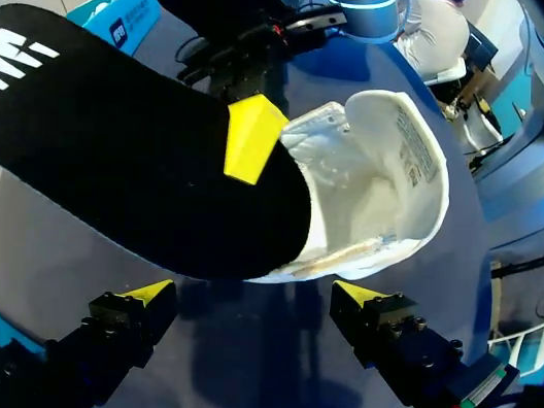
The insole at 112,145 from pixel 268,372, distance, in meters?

~0.216 meters

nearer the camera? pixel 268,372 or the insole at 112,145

The insole at 112,145

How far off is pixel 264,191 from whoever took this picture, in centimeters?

~10.9 centimeters

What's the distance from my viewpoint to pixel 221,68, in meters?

~0.112 meters

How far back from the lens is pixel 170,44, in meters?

~0.311 meters

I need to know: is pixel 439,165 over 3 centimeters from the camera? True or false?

True

